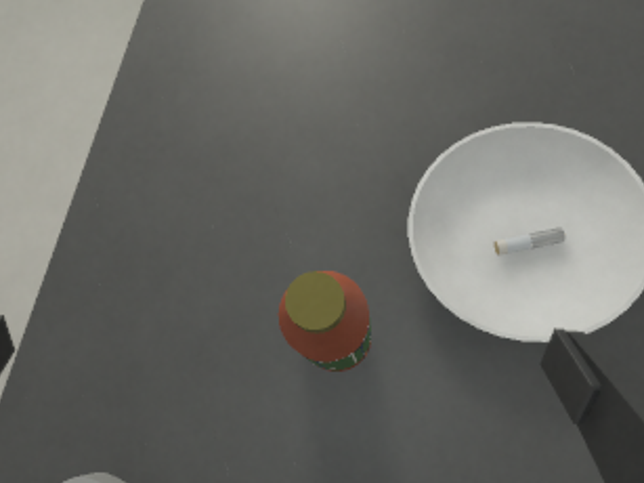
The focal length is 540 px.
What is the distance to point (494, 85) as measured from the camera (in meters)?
0.448

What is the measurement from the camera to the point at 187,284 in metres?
0.422

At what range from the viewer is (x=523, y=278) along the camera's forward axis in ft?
1.299

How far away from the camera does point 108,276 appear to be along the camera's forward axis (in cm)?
43.1

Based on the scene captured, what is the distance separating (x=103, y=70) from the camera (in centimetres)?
161.6

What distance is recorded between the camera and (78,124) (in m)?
1.566

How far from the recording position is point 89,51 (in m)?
1.644

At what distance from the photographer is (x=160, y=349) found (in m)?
0.408

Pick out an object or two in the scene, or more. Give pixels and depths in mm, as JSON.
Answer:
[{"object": "battery", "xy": [529, 240], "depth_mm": 393}, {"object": "bottle", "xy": [322, 313], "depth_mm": 269}]
